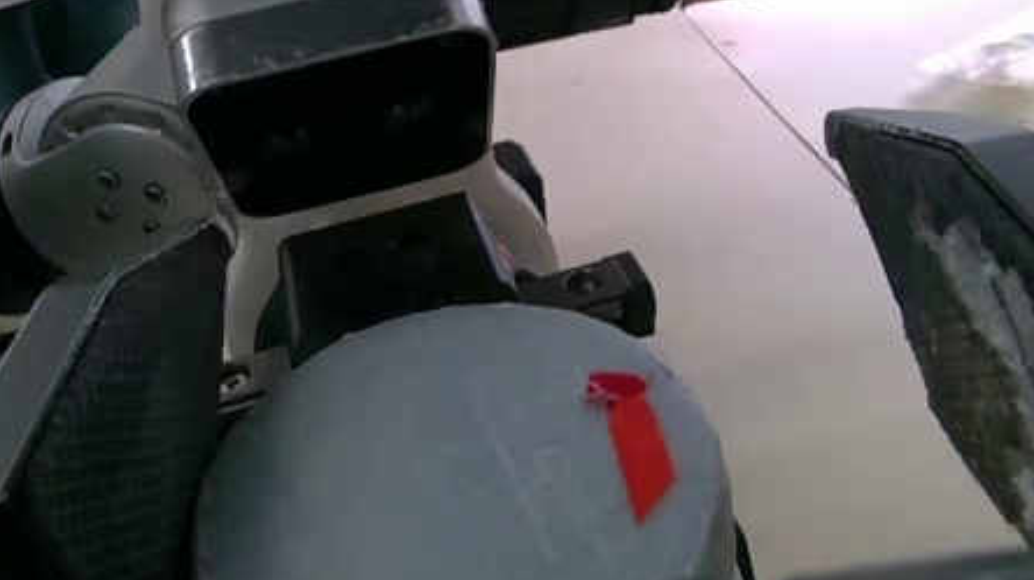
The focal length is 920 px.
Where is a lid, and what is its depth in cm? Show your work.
Position in the image: (462, 476)
Opposite edges: (201, 502), (718, 449)
Apparent span = √((718 - 201)² + (502 - 449)²) = 520 px
Real span ≈ 4.6 cm
Depth = focal length × real span / apparent span = 920 × 4.6 / 520 = 8.1 cm
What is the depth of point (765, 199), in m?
0.435
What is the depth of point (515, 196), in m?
0.160
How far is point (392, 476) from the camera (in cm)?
8.0
